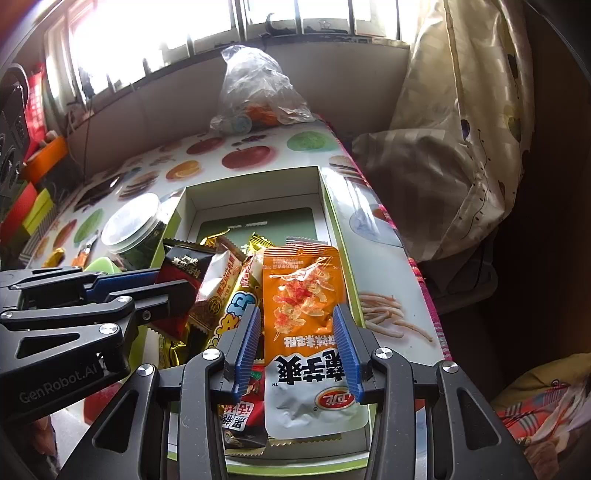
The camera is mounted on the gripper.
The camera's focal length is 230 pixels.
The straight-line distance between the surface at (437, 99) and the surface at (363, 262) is 54 cm.
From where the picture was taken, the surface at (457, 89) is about 27 cm away.
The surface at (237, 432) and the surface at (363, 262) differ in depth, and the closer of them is the surface at (237, 432).
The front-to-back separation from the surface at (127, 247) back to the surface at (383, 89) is 32 cm.
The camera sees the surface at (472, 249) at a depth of 43 cm.
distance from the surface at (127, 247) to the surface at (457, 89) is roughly 57 cm
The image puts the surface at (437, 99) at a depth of 39 cm.
